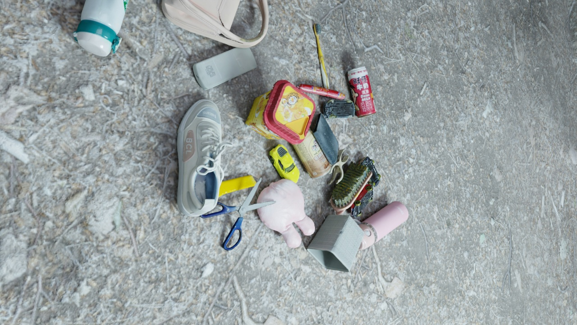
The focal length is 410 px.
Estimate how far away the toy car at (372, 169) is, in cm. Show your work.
Endpoints: (363, 157), (378, 182)
Actual size ≈ 8.1 cm
Size in pixels = √((378 - 363)² + (182 - 157)²) = 29 px
Distance from the camera = focal length · actual size / size in pixels = 410 · 8.1 / 29 = 114.5 cm
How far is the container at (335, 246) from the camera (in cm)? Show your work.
Endpoints: (353, 219), (322, 266)
Actual size ≈ 13.9 cm
Size in pixels = √((353 - 322)² + (266 - 219)²) = 56 px
Distance from the camera = focal length · actual size / size in pixels = 410 · 13.9 / 56 = 101.8 cm
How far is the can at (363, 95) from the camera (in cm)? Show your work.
Endpoints: (356, 68), (367, 115)
Actual size ≈ 13.3 cm
Size in pixels = √((367 - 356)² + (115 - 68)²) = 48 px
Distance from the camera = focal length · actual size / size in pixels = 410 · 13.3 / 48 = 113.6 cm
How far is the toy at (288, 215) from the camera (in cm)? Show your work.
Endpoints: (266, 186), (311, 235)
Actual size ≈ 15.1 cm
Size in pixels = √((311 - 266)² + (235 - 186)²) = 67 px
Distance from the camera = focal length · actual size / size in pixels = 410 · 15.1 / 67 = 92.4 cm
